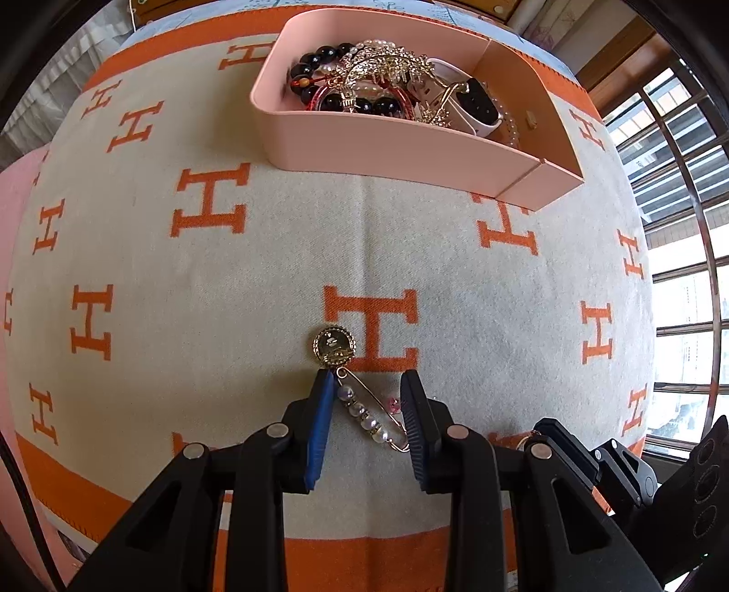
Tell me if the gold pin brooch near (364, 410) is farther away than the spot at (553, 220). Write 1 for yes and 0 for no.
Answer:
0
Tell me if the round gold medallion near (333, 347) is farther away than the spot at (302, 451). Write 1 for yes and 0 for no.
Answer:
1
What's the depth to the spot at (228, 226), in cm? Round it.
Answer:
approximately 12 centimetres
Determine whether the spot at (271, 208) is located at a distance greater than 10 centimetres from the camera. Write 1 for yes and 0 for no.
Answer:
1
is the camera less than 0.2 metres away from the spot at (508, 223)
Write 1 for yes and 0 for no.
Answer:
1
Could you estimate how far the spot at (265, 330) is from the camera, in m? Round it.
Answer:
approximately 0.12 metres
